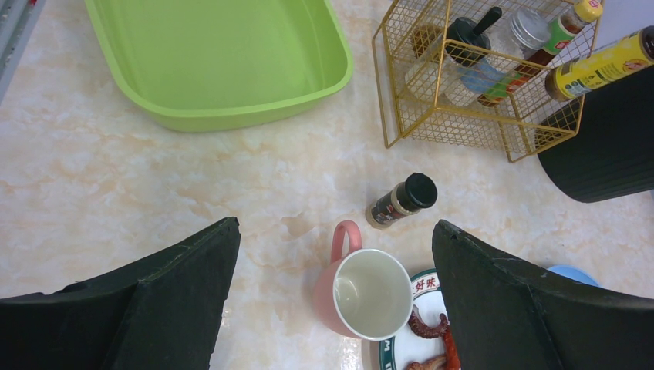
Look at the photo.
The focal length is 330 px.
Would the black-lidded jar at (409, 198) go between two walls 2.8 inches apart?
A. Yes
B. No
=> A
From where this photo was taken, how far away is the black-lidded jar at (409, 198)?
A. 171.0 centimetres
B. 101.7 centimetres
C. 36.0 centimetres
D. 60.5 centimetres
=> C
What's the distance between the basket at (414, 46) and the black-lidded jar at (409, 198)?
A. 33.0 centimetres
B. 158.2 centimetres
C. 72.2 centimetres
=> A
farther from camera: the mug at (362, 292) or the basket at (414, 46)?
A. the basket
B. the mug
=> A
